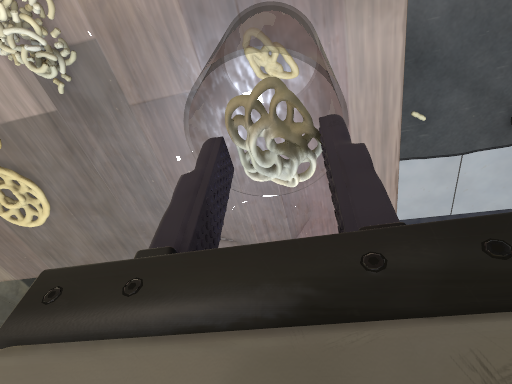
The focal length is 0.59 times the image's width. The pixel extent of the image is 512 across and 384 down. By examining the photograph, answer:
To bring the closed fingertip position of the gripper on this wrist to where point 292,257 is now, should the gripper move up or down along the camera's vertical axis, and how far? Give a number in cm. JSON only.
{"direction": "down", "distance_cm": 3.6}

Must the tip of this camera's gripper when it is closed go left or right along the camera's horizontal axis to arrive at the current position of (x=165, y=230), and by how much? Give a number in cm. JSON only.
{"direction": "left", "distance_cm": 3.8}

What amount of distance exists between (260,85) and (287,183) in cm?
6.4

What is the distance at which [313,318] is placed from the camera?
0.052m

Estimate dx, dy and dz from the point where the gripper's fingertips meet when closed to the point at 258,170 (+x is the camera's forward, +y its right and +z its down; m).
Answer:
(0.003, -0.007, 0.012)

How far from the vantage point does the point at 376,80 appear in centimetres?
32.6

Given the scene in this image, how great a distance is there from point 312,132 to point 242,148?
3.3cm

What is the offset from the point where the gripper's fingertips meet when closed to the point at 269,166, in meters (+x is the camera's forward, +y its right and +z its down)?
(-0.002, -0.002, 0.011)

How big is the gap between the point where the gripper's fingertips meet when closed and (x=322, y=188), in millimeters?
281

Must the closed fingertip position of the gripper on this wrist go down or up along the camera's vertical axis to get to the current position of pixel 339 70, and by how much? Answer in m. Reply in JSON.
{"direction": "up", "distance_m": 0.103}

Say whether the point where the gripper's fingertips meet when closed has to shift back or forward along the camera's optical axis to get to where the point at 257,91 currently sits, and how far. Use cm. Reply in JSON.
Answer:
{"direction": "back", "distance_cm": 2.5}

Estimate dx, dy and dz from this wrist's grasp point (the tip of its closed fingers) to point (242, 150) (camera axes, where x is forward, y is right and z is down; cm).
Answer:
(0.0, -1.5, 0.3)

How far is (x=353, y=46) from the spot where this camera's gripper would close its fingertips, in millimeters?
216

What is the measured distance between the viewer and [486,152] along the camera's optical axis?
3.219ft

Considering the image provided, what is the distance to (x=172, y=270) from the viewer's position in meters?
0.069

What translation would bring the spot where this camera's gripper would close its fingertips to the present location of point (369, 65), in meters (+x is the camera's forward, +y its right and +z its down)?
(0.166, 0.108, -0.107)

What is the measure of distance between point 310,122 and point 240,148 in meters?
0.035

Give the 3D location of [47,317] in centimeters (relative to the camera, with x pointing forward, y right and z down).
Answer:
(6.7, -4.5, 2.7)

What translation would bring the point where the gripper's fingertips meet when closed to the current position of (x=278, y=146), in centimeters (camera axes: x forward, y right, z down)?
(-0.8, 0.2, 0.2)

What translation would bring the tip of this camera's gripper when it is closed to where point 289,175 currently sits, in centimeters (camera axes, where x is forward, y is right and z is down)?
(0.7, 0.8, 1.5)
